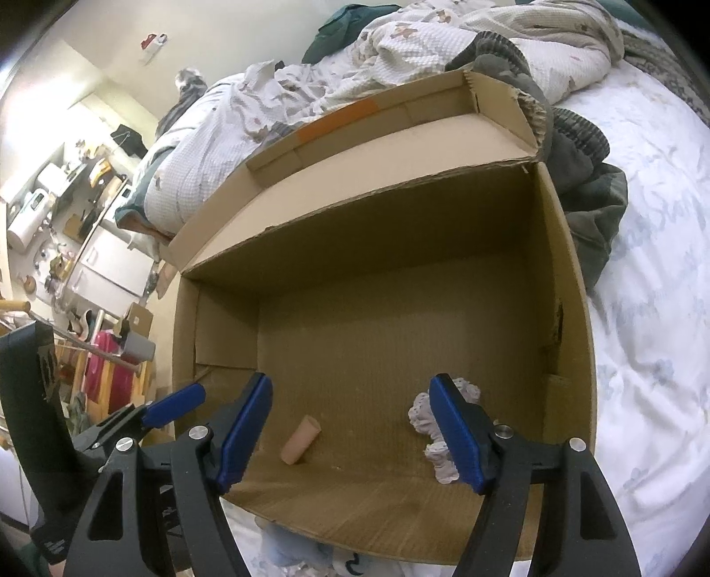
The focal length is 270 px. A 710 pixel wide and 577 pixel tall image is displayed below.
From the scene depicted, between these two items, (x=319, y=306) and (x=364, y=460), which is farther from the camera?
(x=319, y=306)

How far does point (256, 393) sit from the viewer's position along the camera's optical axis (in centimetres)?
9.7

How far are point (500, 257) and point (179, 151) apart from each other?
0.60 meters

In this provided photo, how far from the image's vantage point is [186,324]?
21.3cm

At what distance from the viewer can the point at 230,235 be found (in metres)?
0.21

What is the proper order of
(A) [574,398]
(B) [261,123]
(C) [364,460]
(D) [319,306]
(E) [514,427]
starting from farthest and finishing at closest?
(B) [261,123] > (D) [319,306] > (C) [364,460] > (E) [514,427] > (A) [574,398]

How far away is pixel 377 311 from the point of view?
22.9 centimetres

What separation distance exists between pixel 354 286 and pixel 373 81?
1.101 ft

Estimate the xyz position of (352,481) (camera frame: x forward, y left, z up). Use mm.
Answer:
(185, 0, -138)

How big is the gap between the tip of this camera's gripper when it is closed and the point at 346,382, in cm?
10.3

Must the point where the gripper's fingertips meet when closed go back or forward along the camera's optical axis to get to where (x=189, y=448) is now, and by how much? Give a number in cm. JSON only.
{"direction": "back", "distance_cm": 6.6}

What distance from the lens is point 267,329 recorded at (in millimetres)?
286

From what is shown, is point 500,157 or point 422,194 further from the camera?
point 422,194

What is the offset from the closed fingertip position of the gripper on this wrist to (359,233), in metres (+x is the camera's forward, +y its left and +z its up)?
(0.037, -0.003, 0.083)

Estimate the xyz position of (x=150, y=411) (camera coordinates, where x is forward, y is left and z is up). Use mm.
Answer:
(147, 146, -75)

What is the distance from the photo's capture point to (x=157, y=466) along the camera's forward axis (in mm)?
59

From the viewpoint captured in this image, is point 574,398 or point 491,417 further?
point 491,417

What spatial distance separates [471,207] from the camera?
5.26 inches

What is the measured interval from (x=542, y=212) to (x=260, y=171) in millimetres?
322

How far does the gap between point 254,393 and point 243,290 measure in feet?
0.63

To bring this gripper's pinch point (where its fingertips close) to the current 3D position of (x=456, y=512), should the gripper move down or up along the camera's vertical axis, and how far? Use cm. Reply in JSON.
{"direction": "down", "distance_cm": 8.6}

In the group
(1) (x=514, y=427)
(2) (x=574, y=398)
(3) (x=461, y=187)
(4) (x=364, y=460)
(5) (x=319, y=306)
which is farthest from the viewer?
(5) (x=319, y=306)

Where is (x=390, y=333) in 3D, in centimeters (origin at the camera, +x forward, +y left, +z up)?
(21.9, -3.0, -2.1)

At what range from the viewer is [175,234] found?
0.47 metres

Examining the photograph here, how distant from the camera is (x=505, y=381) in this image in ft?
0.55

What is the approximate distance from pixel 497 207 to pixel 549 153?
8.9 cm

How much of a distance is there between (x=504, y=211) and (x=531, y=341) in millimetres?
95
